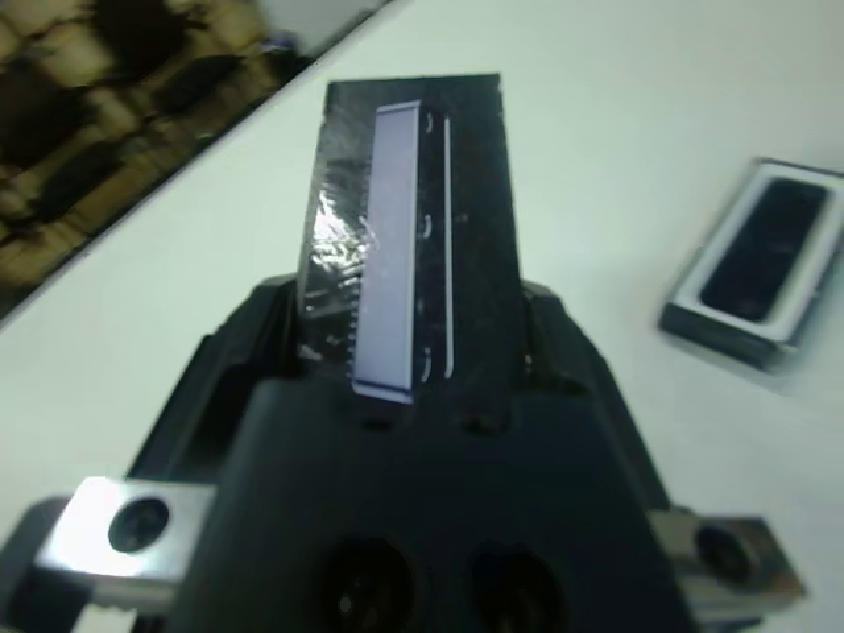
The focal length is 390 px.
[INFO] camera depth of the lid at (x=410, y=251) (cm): 9.5
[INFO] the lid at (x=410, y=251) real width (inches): 2.1
